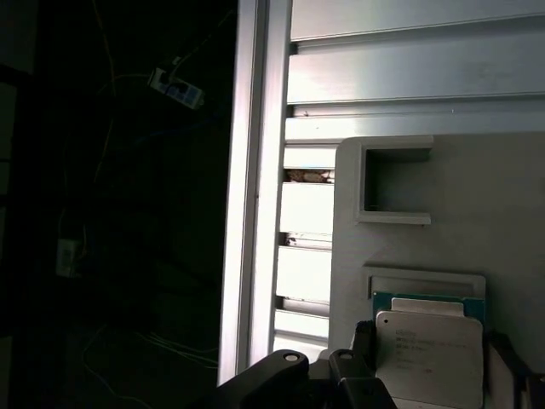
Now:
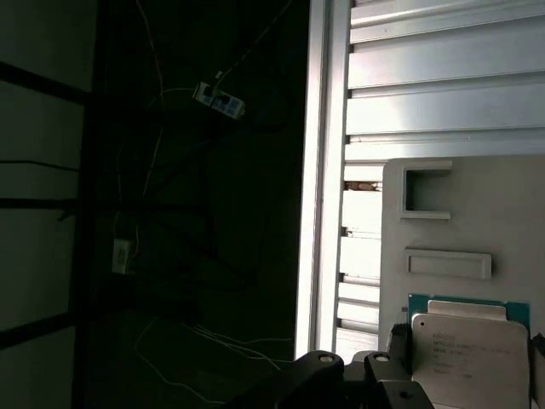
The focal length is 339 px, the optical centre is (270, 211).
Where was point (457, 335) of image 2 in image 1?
moved
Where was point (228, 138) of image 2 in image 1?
[186, 130]
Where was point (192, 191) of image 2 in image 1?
[146, 187]
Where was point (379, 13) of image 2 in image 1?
out of view
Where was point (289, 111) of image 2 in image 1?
hidden
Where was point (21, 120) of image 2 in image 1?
out of view
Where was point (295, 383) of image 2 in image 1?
on the gripper
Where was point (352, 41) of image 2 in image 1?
out of view
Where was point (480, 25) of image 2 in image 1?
out of view
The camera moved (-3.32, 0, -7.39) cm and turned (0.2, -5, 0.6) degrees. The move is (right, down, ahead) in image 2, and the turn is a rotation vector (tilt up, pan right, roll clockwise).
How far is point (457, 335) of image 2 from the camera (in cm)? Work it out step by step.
Match in image 1: it moved, so can't triangulate
Depth by eye ≈ 13.5 cm
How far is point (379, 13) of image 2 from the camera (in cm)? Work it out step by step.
Match in image 1: out of view, so can't triangulate
Depth by eye ≈ 24.7 cm
